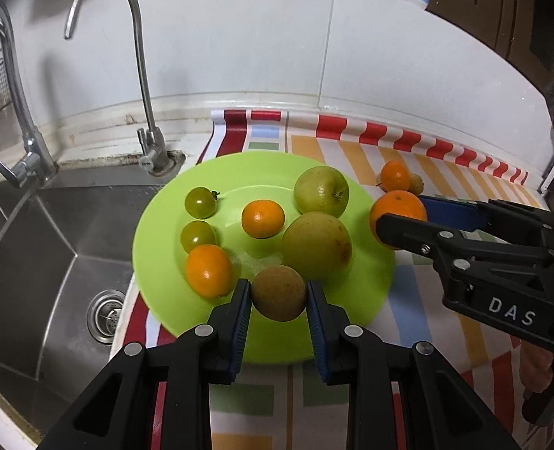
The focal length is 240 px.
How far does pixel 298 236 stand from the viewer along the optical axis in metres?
0.156

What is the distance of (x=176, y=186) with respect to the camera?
0.224 metres

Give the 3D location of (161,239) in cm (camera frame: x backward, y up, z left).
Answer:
(-18.3, -1.2, 9.6)

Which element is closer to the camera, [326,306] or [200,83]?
[326,306]

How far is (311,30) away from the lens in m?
0.242

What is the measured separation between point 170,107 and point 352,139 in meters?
0.293

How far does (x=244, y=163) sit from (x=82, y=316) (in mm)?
427

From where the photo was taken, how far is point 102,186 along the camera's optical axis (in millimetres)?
278

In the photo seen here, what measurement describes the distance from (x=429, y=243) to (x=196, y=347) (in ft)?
0.367

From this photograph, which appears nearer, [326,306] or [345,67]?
[326,306]

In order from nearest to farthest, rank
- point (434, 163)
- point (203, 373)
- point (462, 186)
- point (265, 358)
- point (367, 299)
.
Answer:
point (203, 373), point (265, 358), point (367, 299), point (462, 186), point (434, 163)

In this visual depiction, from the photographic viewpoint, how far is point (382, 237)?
0.436 feet

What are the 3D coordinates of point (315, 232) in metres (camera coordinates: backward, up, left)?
(-0.152, -0.005, -0.025)

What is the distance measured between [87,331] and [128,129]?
0.379 metres

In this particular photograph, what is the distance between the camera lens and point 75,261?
39.2cm

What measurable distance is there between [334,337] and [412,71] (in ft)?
1.264

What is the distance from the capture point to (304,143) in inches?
13.08

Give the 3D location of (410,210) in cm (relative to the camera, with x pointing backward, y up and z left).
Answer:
(-13.4, 0.9, -8.4)

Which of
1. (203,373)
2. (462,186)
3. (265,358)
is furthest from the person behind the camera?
(462,186)

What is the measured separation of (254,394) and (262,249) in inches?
4.48

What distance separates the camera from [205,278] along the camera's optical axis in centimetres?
14.8

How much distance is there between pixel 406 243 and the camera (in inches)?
4.58
